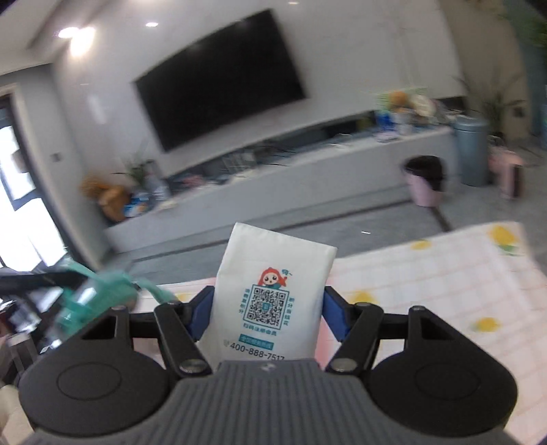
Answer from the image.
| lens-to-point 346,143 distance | 1.60m |
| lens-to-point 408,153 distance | 1.36m |
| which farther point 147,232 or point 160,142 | point 147,232 |
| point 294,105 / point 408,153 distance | 0.81m |
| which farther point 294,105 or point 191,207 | point 191,207 |
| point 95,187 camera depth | 2.03m |
